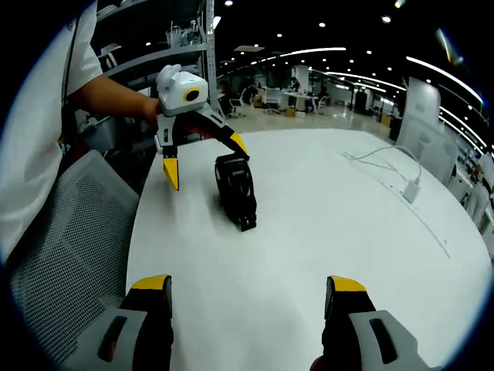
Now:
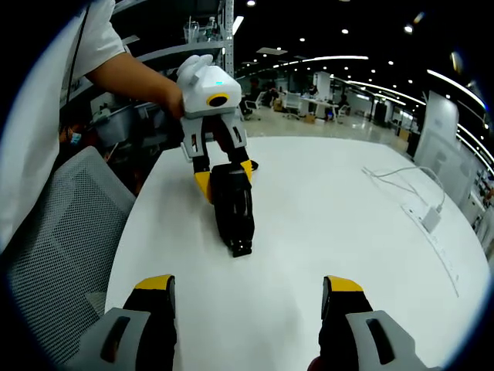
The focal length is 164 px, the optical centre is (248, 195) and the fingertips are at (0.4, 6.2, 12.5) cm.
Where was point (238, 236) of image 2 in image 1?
[245, 212]
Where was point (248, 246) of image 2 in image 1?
[253, 220]
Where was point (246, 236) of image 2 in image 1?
[250, 212]
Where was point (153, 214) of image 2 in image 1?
[160, 210]
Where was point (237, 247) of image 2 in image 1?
[244, 222]
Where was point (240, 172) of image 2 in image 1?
[241, 160]
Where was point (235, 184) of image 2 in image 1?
[239, 169]
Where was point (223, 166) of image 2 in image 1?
[226, 156]
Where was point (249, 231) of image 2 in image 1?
[253, 207]
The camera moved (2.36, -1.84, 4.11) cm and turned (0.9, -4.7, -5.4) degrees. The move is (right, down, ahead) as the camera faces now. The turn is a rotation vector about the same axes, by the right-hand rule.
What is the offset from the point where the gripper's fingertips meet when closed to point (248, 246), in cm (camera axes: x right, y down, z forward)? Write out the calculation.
Match in image 1: (253, 220)
Lens distortion: small
With the camera's turn undone = (253, 220) rotated by (-0.9, 4.7, 5.4) degrees = (264, 224)
Parallax in y = 224 − 246 = -22 px
Pixels from centre = 224 − 195 = 29 px
Depth = (focal length × move down − pixels from centre × move ahead) / parallax = (164 × (-1.84) − 29 × 4.11) / (-22) = (-301.76 − 119.19) / (-22) = -420.95 / (-22) = 19.1 cm
Right of the camera = (x − centre x) × depth / focal length = (248 − 248) × 19.1 / 164 = 0.0 cm
Down from the camera = (y − centre y) × depth / focal length = (246 − 195) × 19.1 / 164 = 5.9 cm
From the fingertips = (right, down, depth) − fingertips = (0.0, 5.9, 19.1) − (0.4, 6.2, 12.5) = (-0.4, -0.3, 6.6) cm
Would closing now pinch that exact spot? no
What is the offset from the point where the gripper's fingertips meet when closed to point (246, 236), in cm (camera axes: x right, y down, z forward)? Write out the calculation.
Match in image 1: (250, 212)
Lens distortion: too large to triangulate
Depth by eye ≈ 19.9 cm
Right of the camera = (x − centre x) × depth / focal length = (246 − 248) × 19.9 / 164 = -0.2 cm
Down from the camera = (y − centre y) × depth / focal length = (236 − 195) × 19.9 / 164 = 5.0 cm
From the fingertips = (right, down, depth) − fingertips = (-0.2, 5.0, 19.9) − (0.4, 6.2, 12.5) = (-0.6, -1.2, 7.4) cm
Would closing now pinch that exact spot? no
